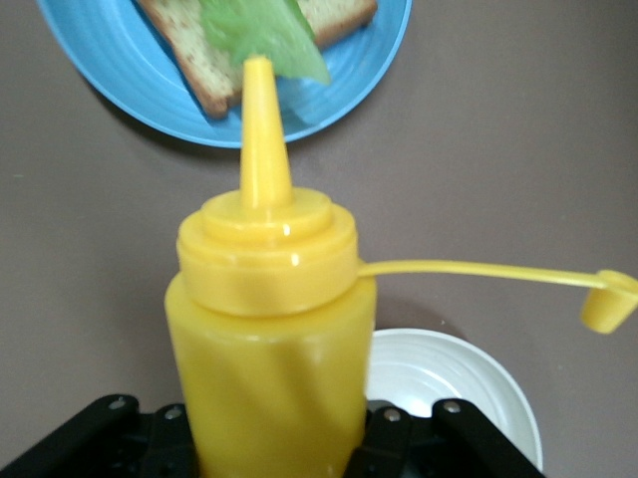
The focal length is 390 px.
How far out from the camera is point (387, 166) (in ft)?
0.846

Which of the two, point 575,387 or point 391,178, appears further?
point 575,387

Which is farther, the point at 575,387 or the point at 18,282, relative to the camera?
the point at 575,387

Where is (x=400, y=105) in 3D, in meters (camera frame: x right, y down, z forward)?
(0.053, -0.091, 0.258)

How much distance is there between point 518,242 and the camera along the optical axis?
0.271 metres

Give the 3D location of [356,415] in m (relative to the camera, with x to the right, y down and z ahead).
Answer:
(0.009, 0.043, 0.095)

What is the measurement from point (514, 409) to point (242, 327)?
24.8 centimetres

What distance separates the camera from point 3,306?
0.760 ft

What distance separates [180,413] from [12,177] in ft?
0.672

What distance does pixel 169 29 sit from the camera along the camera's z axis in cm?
21.0

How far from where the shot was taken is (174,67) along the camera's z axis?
23.1cm

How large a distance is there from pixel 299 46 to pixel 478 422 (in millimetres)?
169

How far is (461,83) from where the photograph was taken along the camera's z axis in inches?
10.32

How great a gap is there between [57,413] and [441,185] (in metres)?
0.287

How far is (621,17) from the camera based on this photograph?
27.5 cm

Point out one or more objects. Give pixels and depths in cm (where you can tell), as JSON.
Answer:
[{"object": "blue plate", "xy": [100, 90]}, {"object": "yellow squeeze bottle", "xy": [270, 329], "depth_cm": 7.7}]

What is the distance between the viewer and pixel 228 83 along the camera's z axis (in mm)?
215

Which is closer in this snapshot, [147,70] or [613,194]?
[147,70]
